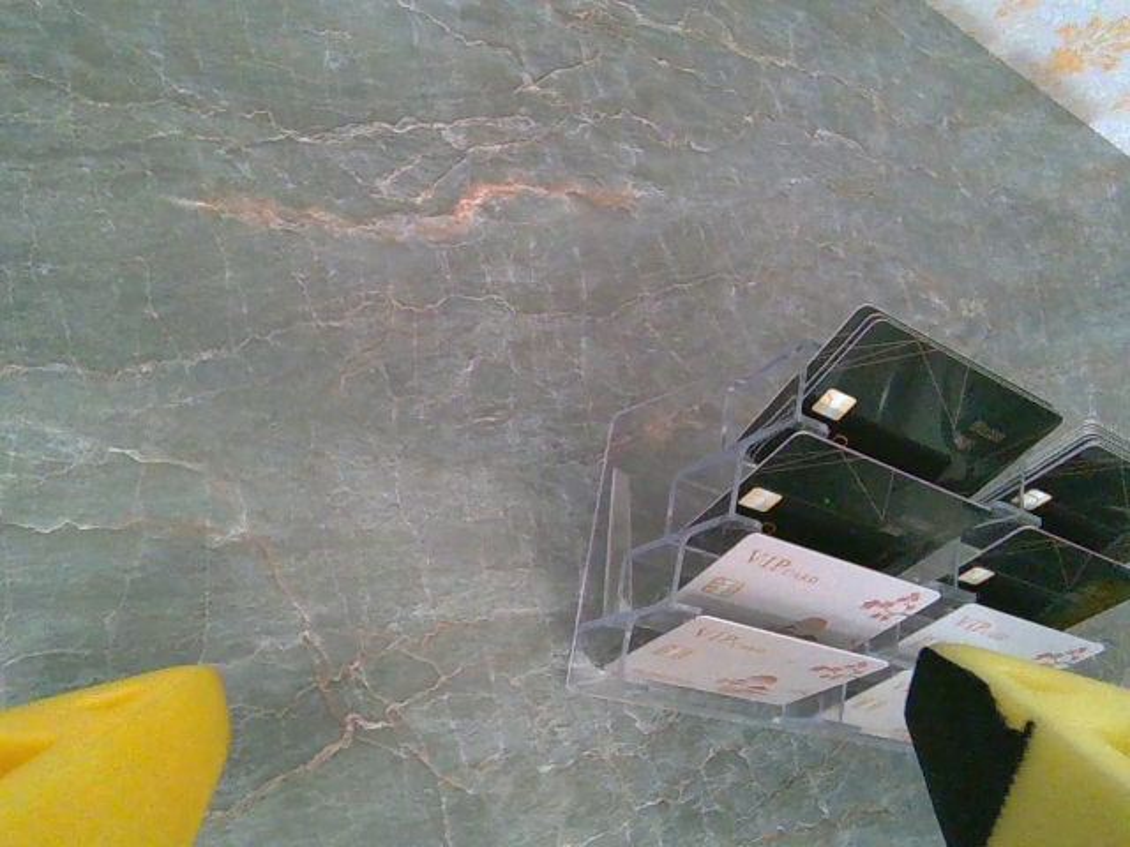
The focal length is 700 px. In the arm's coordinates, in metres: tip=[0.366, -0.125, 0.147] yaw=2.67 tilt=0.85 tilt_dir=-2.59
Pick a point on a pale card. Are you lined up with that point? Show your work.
Pale card: at (719, 657)
Spot straight below the gripper: (340, 639)
Error right in the picture ≈ 0.117 m
Error up in the picture ≈ -0.008 m
Picture right, in the arm's axes = (cos(yaw), sin(yaw)) = (cos(2.67), sin(2.67)) = (-0.891, 0.454)
Picture up, in the arm's axes = (-sin(yaw), cos(yaw)) = (-0.454, -0.891)
Move = error right × picture right + error up × picture up = 0.117 × (-0.891, 0.454) + (-0.008) × (-0.454, -0.891) = (-0.101, 0.060) m
Goal = tip + move = (0.366, -0.125) + (-0.101, 0.060) = (0.265, -0.065) m
Length of the move = √((-0.101)² + 0.060²) = 0.117 m
Lined up (within 0.02 m)? 0.117 ≥ 0.02, so no
